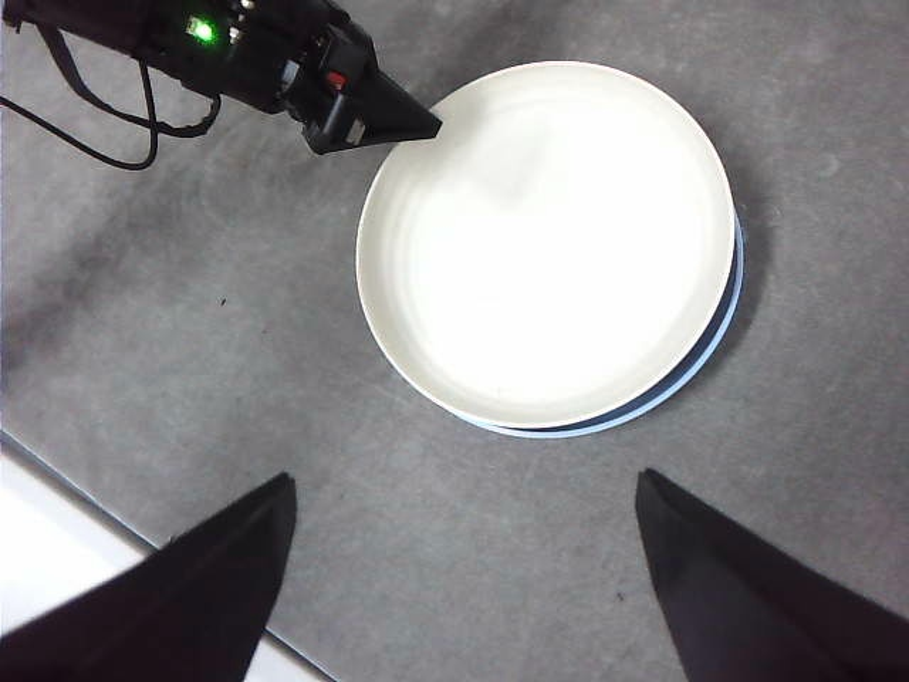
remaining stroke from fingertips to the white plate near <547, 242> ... 11 in
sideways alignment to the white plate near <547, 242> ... right 2 in
